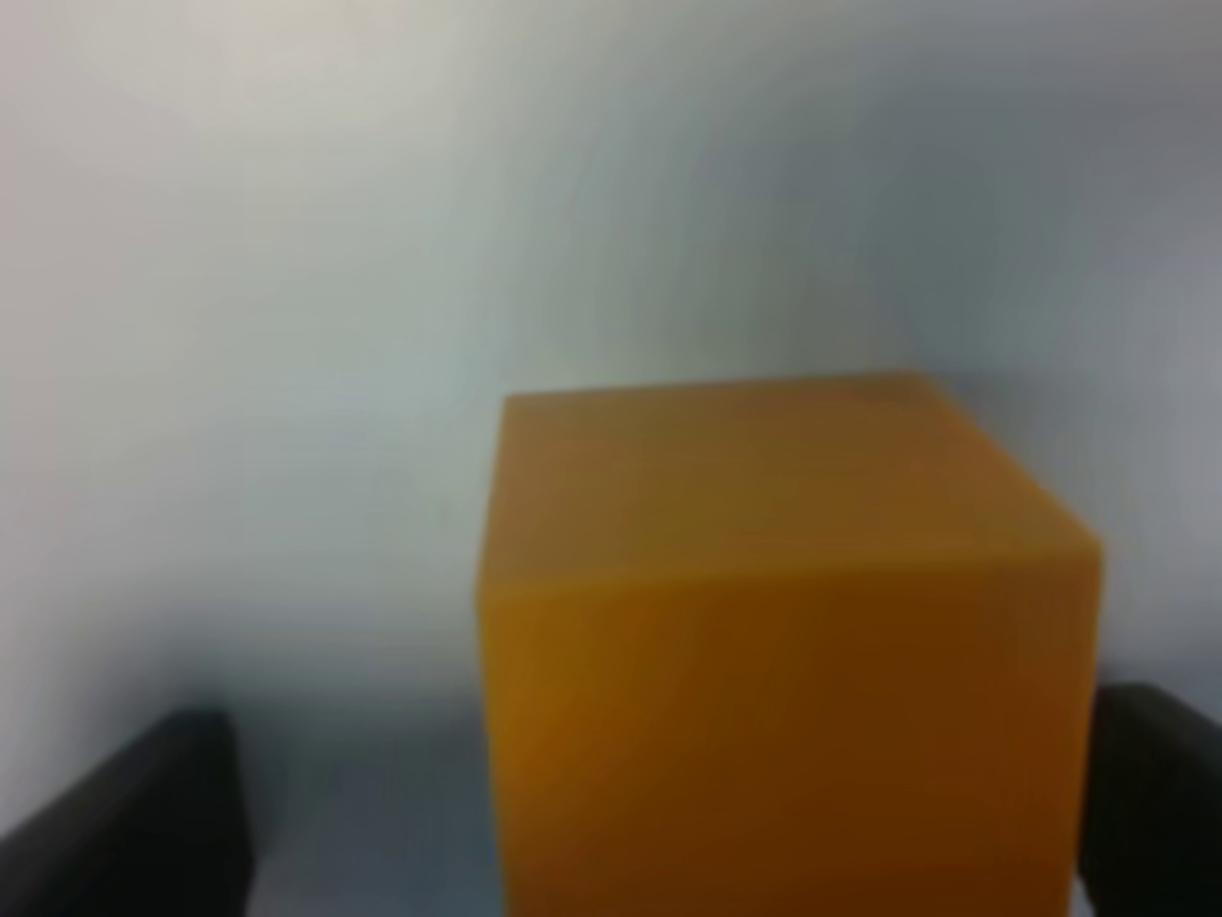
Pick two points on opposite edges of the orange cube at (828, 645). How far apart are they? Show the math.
Real size ≈ 4.6 cm
Endpoints: (482, 645), (1096, 645)
Size in the image = 1096 - 482 = 614 px
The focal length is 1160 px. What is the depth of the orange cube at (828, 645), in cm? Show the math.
Depth = focal length * real size / size in the image = 1160 * 4.6 / 614 = 8.7 cm
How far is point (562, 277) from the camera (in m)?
0.121
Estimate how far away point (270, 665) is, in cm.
13.3
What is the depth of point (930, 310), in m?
0.127
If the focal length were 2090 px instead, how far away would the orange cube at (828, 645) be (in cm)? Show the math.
Depth = focal length * real size / size in the image = 2090 * 4.6 / 614 = 15.7 cm
